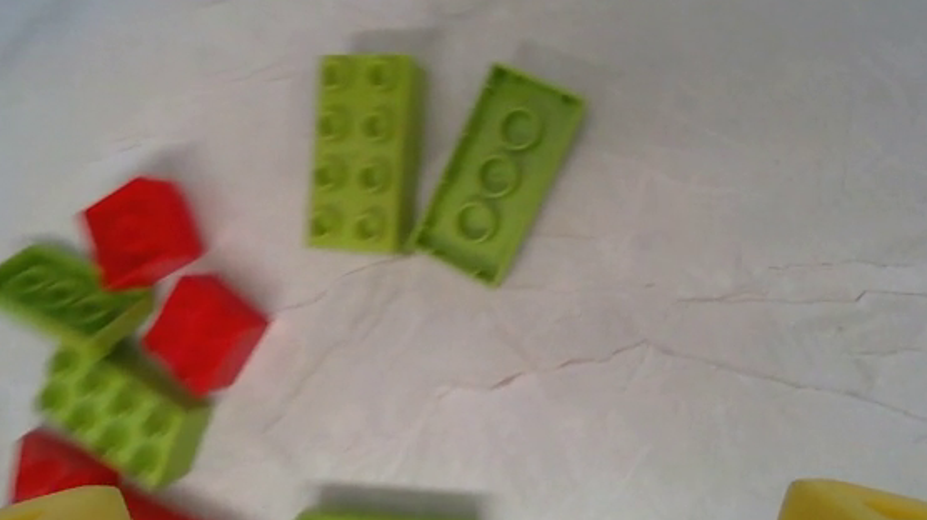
If the photo were rotated 90 degrees clockwise, which would be further right: the red square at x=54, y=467 or the red lego at x=142, y=230?

The red lego.

Taking image rows numbered from the top, is the row of the red lego at x=142, y=230 minus the row of the red square negative or positive?

Negative.

Dragging the mouse pointer from the red square to the green lego at x=524, y=122 in this image, which way would it move, left or right?

Right.

If this photo were rotated 90 degrees clockwise, would the red square end up nearer the top or bottom?

Top.

After a horizontal flip of the image, would the green lego at x=524, y=122 sit on the left side of the red lego at x=142, y=230?

Yes.

